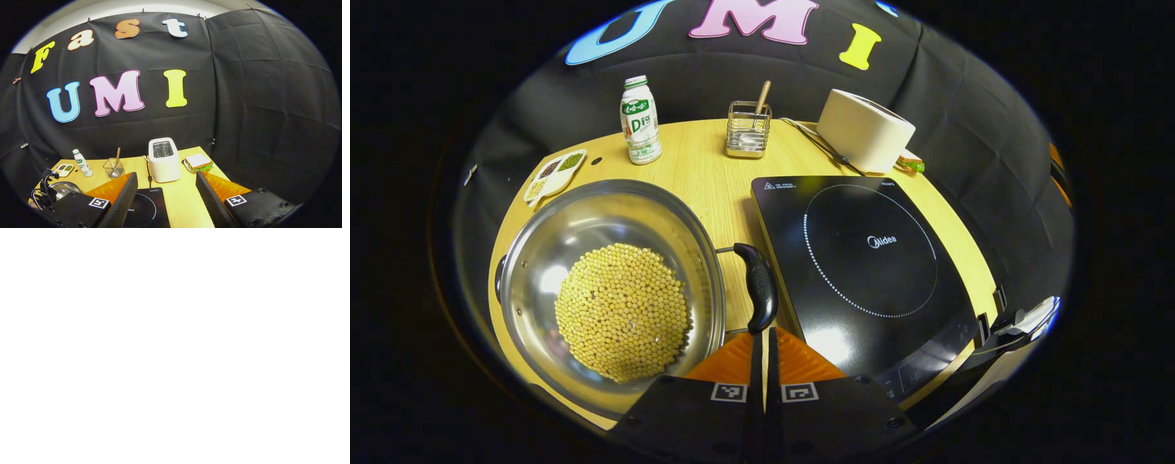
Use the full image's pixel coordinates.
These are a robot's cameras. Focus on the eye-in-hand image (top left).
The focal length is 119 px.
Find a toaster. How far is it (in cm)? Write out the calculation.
Position in the image: (164, 159)
Edges: (149, 162), (178, 158)
Apparent size = sqrt((178 - 149)^2 + (162 - 158)^2) = 29 px
True size ≈ 12.0 cm
Distance from the camera = focal length * true size / apparent size = 119 * 12.0 / 29 = 49.2 cm
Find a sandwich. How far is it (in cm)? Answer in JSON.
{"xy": [199, 162], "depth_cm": 54.3}
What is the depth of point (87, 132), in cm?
77.4
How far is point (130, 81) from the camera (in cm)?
78.0
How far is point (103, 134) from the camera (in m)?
0.814
